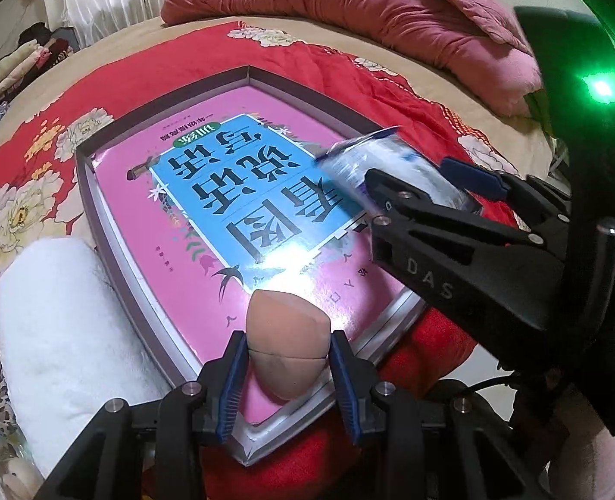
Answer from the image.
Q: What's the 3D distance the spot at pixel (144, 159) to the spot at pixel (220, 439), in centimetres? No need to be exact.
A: 24 centimetres
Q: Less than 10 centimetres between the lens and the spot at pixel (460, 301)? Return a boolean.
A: true
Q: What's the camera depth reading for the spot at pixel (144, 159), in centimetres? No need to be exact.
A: 20 centimetres
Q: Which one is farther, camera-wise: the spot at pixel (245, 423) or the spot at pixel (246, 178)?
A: the spot at pixel (246, 178)
